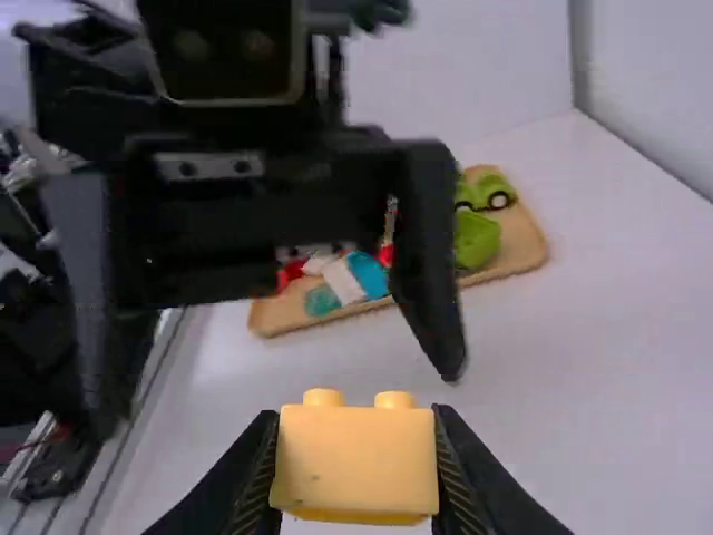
more distant: the surface at column 575, row 188 or the surface at column 612, row 103 ... surface at column 612, row 103
d(the surface at column 553, row 27, the surface at column 575, row 188) (cm) ... 31
the surface at column 496, row 353 depth (from camera) (cm) ... 42
closer to camera (the surface at column 149, row 229 vs the surface at column 538, row 326) ... surface at column 149, row 229
true distance the surface at column 635, row 291 to the surface at column 538, row 326 (cm) ... 10
the surface at column 553, row 27 range from camera (cm) ... 70
the surface at column 635, row 291 observed depth (cm) ... 42
range the surface at column 612, row 103 to the surface at column 149, row 229 (cm) ... 75
